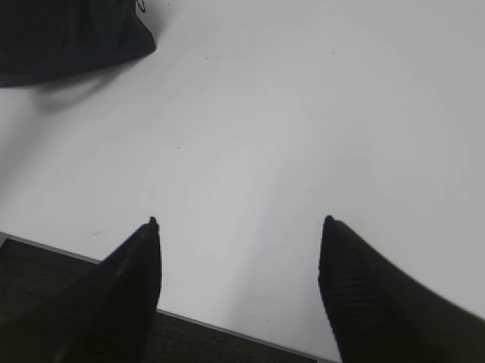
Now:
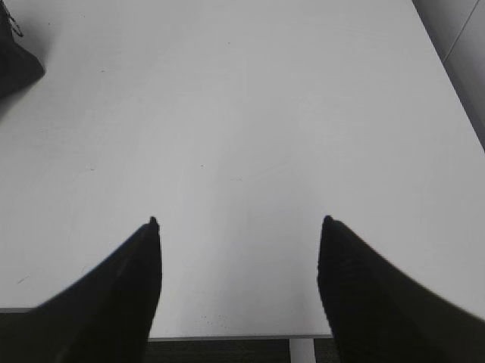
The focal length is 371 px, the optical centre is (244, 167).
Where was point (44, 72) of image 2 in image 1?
[154, 49]
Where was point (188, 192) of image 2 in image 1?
[261, 191]
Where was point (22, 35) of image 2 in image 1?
[144, 10]
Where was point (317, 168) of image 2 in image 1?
[400, 198]
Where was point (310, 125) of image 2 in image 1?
[401, 153]
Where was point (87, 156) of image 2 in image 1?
[176, 134]
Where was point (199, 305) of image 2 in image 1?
[250, 304]
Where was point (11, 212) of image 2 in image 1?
[101, 170]
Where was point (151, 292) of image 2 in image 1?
on the gripper
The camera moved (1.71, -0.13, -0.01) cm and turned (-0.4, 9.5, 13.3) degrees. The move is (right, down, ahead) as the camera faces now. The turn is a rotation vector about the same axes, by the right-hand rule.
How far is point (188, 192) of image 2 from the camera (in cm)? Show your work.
Same point in image 1: (261, 191)
Lens distortion: small
Corrected for the turn = (261, 191) rotated by (0.4, -9.5, -13.3) degrees = (205, 191)
Disparity in x = 205 - 188 = 17 px
Pixels from centre = 205 - 244 = -39 px
Depth = (focal length * move right - pixels from centre * move ahead) / disparity = (371 * 1.71 - (-39) * (-0.01)) / 17 = (634.41 - 0.39) / 17 = 634.02 / 17 = 37.3 cm
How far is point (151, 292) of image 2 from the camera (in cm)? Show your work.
Same point in image 1: it moves with the camera, so can't triangulate
Depth ≈ 10.8 cm
